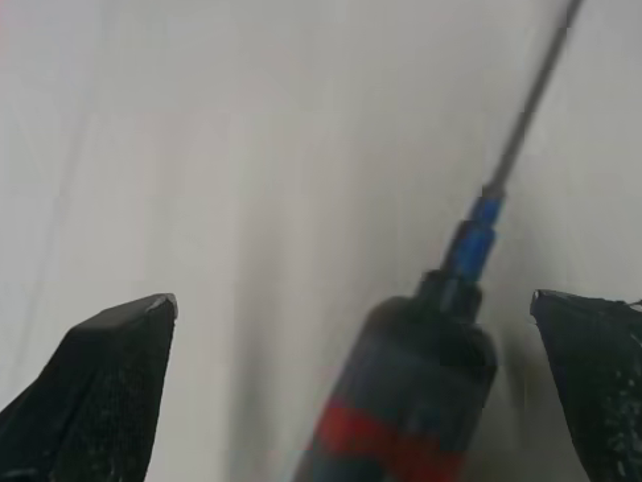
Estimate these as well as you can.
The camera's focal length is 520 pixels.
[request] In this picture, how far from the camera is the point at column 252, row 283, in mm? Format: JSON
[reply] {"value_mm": 158}
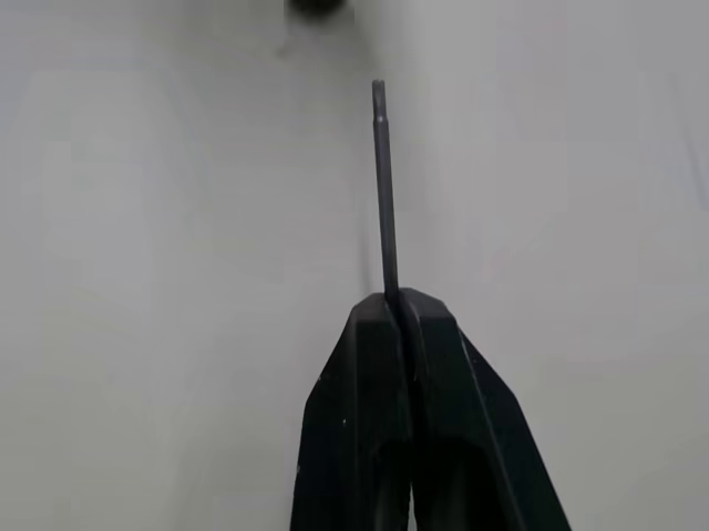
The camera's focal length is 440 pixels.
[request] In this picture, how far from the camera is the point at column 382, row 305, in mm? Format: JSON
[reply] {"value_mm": 89}
